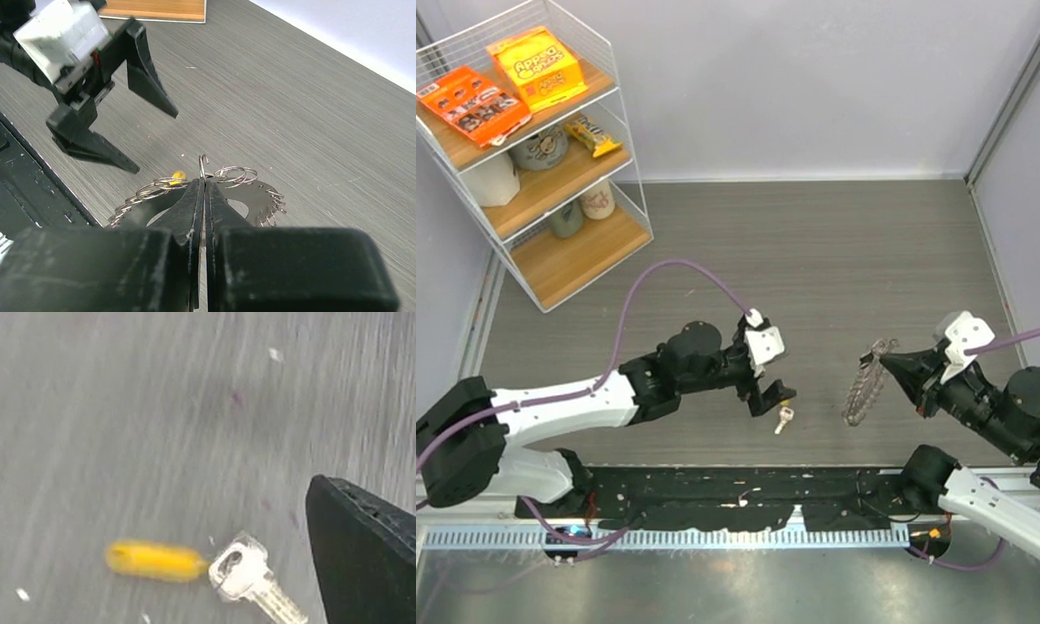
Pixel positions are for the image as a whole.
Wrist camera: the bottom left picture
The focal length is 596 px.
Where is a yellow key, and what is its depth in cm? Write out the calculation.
Position in the image: (158, 559)
Endpoints: (106, 554), (206, 568)
Size in the image = √((206 - 106)² + (568 - 554)²) = 101 px
True size ≈ 5.0 cm
Distance = focal length × true size / size in the image = 596 × 5.0 / 101 = 29.5 cm
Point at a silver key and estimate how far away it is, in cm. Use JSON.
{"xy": [260, 585], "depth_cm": 28.5}
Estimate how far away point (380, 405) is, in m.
0.318
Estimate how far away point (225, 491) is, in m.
0.305
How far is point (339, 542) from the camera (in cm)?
12.5
